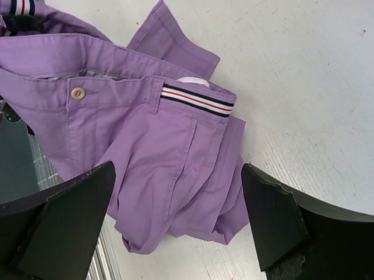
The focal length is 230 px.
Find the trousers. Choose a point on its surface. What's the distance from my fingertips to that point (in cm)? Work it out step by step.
Where the fingertips would meet: pixel (177, 169), depth ≈ 14.9 cm
Trousers: pixel (146, 116), depth ≈ 31.4 cm
Ahead = object depth - fingertip depth = 31.4 - 14.9 = 16.5 cm
Right of the fingertips ≈ -5.0 cm
Down from the fingertips ≈ -5.3 cm
Straight-line distance = √(ahead² + right² + down²) = √(16.5² + (-5.0)² + (-5.3)²) = 18.0 cm
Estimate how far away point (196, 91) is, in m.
0.29
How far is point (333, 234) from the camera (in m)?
0.06
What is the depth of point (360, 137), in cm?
32.2
